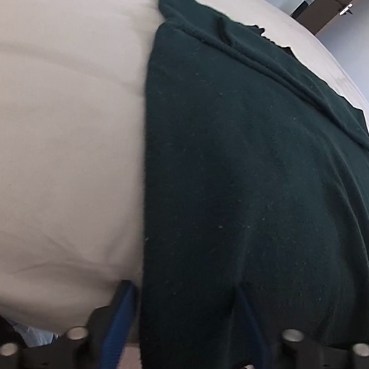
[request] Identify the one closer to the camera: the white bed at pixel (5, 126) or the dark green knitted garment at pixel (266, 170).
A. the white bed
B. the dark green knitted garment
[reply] A
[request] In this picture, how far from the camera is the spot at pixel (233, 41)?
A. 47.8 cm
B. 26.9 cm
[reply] B
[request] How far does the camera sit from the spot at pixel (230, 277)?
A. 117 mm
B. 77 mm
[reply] A
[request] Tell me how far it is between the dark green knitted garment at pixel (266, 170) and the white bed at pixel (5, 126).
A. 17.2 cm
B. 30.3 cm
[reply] A
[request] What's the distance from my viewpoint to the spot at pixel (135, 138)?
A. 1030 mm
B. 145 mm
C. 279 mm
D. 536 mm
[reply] B
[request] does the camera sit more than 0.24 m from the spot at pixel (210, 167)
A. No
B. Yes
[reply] A
